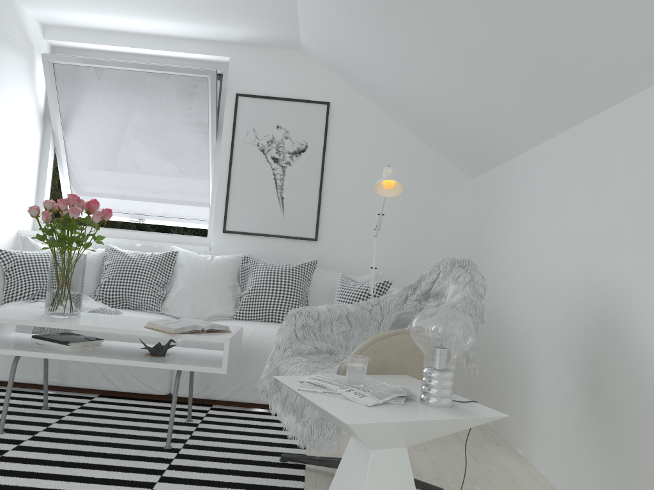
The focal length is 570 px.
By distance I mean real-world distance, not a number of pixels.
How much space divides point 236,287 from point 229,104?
145 centimetres

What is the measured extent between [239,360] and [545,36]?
224 cm

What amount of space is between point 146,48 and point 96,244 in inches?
60.9

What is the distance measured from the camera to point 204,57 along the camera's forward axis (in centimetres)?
440

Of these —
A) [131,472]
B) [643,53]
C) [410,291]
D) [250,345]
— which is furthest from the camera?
[250,345]

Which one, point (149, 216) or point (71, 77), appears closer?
point (71, 77)

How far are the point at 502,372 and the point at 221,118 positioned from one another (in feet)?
9.19

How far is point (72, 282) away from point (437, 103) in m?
2.30

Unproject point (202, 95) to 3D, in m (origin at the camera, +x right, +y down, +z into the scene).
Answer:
(-0.95, -1.14, 4.32)

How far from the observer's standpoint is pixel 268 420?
3.09 metres

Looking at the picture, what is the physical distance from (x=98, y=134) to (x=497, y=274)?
10.6 feet

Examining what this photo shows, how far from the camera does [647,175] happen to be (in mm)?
1987

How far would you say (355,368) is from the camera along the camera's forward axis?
5.50 feet

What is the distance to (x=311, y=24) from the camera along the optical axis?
3.71 meters

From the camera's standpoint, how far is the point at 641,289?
1962mm

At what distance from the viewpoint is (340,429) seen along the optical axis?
3.05m

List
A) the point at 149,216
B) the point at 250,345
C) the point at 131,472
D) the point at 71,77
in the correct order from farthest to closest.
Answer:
1. the point at 149,216
2. the point at 71,77
3. the point at 250,345
4. the point at 131,472

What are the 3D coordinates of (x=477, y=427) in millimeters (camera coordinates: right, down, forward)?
(883, 1074, 3326)

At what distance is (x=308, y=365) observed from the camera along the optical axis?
2.25 metres

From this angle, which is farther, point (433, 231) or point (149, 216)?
point (149, 216)

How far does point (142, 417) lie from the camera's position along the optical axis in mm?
2931

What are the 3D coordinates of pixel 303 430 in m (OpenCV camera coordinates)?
(-0.09, 0.68, 2.08)

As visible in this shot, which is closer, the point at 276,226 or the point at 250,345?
the point at 250,345
